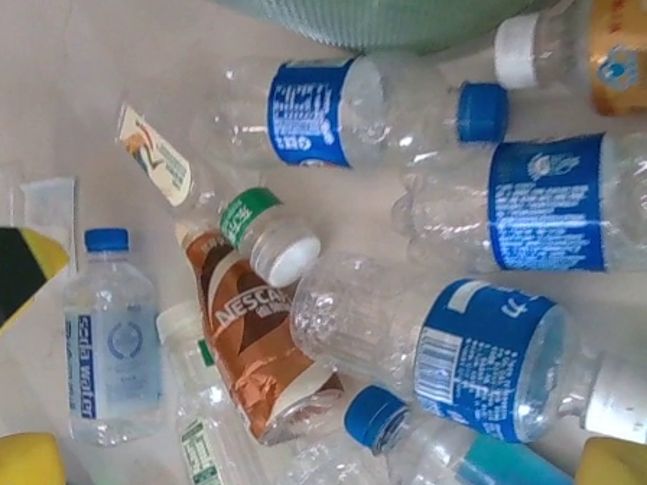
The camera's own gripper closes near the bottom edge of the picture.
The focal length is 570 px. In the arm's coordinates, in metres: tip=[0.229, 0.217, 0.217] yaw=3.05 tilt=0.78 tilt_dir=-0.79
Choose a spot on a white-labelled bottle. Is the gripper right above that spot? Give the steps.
White-labelled bottle: at (110, 300)
Spot straight below the gripper: (568, 347)
Offset right in the picture ≈ -0.318 m
Offset up in the picture ≈ 0.005 m
Picture right, in the arm's axes = (cos(yaw), sin(yaw)) = (cos(3.05), sin(3.05)) = (-0.996, 0.091)
Picture up, in the arm's axes = (-sin(yaw), cos(yaw)) = (-0.091, -0.996)
Move = offset right * picture right + offset up * picture up = -0.318 * (-0.996, 0.091) + 0.005 * (-0.091, -0.996) = (0.316, -0.034) m
New position = tip + move = (0.229, 0.217) + (0.316, -0.034) = (0.545, 0.183) m
Length of the move = sqrt(0.316^2 + (-0.034)^2) = 0.318 m
Lined up (within 0.02 m)? 0.318 >= 0.02, so no
